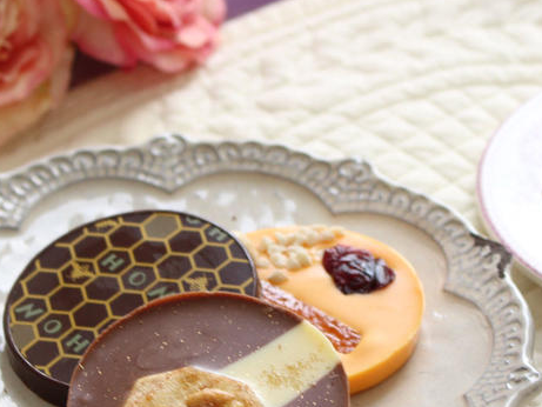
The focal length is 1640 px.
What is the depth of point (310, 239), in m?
0.37
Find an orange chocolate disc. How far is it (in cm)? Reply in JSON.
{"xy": [350, 311], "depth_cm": 35.1}
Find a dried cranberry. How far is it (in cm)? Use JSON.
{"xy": [356, 269], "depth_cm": 35.6}
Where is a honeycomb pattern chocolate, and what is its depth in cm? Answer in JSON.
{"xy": [112, 286], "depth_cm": 35.7}
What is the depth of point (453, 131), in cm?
42.6
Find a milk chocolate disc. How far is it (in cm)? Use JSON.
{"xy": [229, 354], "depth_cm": 33.0}
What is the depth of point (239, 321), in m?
0.34
